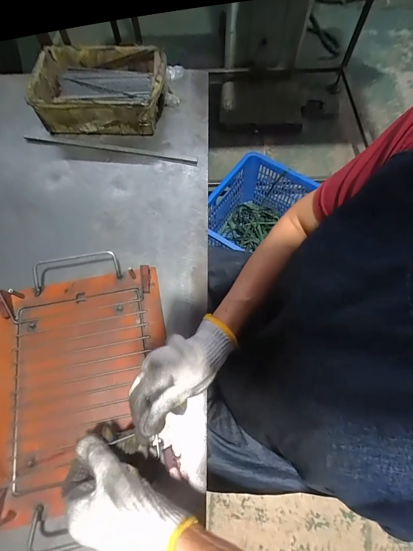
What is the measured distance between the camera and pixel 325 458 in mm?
241

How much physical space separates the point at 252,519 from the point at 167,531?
89.8 centimetres

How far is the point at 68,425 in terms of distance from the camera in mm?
387

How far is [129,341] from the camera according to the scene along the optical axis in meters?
0.430

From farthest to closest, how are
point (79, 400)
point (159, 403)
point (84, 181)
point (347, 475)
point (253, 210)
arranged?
point (253, 210)
point (84, 181)
point (79, 400)
point (159, 403)
point (347, 475)

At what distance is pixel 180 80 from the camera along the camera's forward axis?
665 mm

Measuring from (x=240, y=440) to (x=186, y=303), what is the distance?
0.821 ft

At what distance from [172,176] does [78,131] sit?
220 millimetres

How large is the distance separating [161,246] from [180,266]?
0.051 metres

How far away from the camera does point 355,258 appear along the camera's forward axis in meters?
0.246

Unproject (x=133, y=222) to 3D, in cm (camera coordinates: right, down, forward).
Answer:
(-13.2, -9.5, 51.8)

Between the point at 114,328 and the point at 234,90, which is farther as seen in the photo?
the point at 234,90

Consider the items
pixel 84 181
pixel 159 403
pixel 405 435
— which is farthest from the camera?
pixel 84 181

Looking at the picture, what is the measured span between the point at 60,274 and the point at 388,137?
484 millimetres

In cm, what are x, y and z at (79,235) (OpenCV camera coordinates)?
(-22.6, -7.1, 51.1)

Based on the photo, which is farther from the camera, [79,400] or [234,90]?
[234,90]

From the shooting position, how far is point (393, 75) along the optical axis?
1462 mm

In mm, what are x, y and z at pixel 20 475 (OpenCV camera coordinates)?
(-234, 251, 362)

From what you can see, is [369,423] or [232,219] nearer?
[369,423]

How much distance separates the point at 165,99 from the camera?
0.610 metres

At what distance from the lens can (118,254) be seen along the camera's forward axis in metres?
0.494

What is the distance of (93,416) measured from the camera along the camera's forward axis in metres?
0.392

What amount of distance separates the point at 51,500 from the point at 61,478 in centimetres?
2.4
